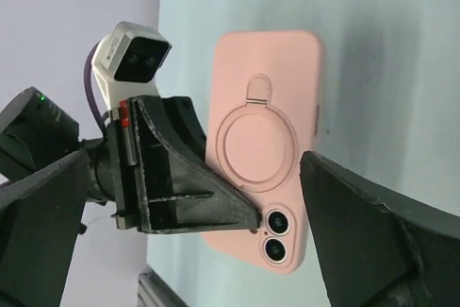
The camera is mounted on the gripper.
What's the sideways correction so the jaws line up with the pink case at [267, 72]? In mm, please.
Right by 44 millimetres
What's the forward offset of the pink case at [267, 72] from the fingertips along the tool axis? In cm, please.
8.3 centimetres
